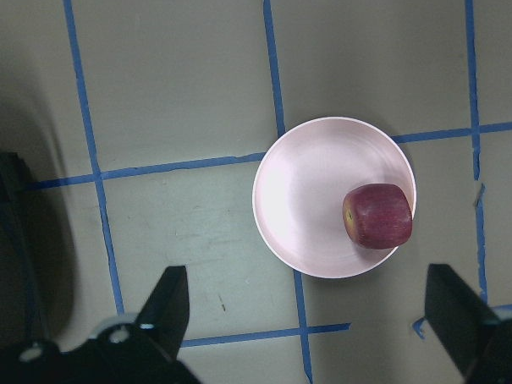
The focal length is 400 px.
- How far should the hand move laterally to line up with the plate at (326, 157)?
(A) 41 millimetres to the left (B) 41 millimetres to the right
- B
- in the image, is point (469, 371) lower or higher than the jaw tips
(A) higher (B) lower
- B
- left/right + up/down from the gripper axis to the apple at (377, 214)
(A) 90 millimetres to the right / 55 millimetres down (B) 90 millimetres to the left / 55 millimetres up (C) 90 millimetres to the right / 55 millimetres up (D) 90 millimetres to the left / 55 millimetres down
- A
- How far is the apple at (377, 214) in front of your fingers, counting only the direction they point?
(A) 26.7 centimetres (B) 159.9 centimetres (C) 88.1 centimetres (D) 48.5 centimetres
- A
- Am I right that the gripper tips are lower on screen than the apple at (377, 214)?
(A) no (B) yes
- B
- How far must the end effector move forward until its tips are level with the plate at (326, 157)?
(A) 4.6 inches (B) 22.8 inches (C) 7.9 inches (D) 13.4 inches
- D
